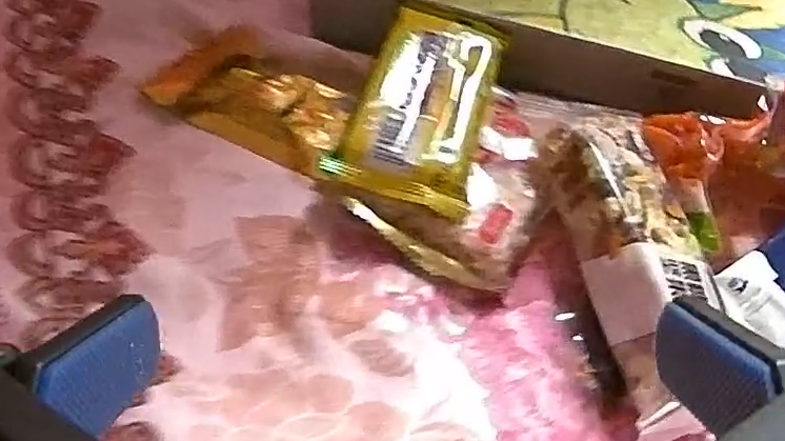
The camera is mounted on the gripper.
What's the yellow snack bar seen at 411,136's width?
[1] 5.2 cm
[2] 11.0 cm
1
